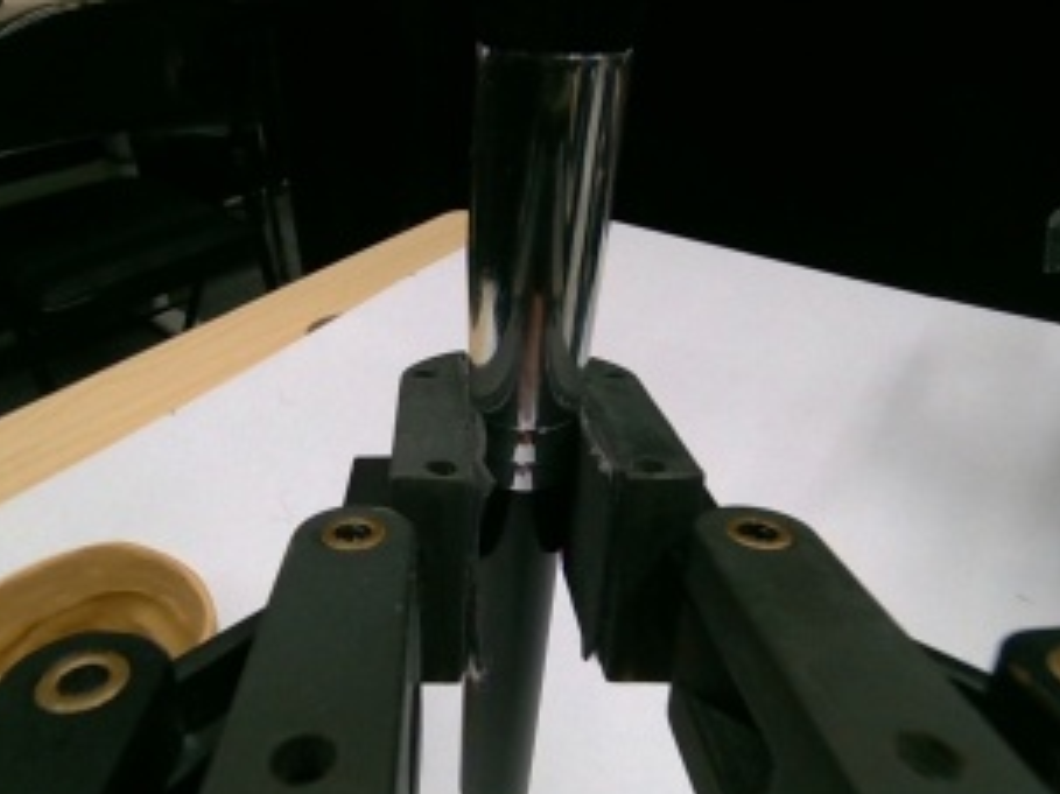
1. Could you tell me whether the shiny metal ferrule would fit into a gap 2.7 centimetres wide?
Yes
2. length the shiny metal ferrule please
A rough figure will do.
5 centimetres
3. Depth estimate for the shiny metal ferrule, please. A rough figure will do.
7 centimetres
